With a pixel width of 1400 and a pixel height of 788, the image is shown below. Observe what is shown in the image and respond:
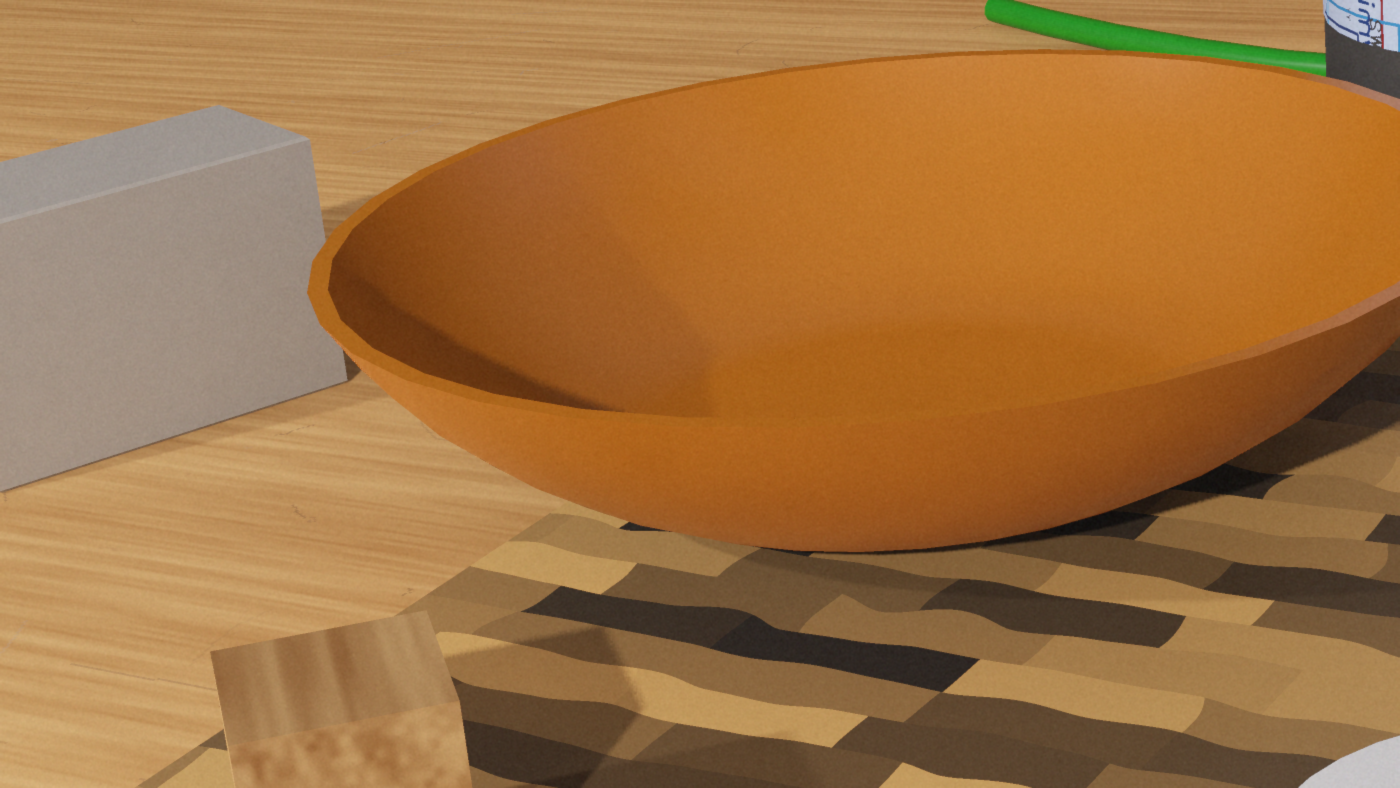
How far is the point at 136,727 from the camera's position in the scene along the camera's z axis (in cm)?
39.8

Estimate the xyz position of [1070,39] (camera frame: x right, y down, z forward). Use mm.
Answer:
(81, -77, 666)

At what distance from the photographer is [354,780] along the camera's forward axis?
0.336 m

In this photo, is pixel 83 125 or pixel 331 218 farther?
pixel 83 125

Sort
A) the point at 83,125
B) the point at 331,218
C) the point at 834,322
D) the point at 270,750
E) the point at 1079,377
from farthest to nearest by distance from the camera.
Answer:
the point at 83,125
the point at 331,218
the point at 834,322
the point at 1079,377
the point at 270,750

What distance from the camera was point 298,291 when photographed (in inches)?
19.79

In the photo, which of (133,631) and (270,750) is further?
(133,631)

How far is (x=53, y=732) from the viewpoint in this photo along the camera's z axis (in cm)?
39.9

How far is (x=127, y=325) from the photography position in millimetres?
487

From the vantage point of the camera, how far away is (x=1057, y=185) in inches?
20.09

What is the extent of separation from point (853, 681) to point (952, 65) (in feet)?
0.545

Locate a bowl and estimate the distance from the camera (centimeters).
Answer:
(886, 290), 50.6 centimeters

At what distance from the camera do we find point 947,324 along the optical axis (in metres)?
0.495

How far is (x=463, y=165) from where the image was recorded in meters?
0.495

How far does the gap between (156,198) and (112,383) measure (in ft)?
0.100

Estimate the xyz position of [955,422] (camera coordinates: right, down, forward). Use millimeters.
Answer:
(31, 3, 369)

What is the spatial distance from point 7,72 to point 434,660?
1.439 feet

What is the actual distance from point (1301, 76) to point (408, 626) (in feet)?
0.664
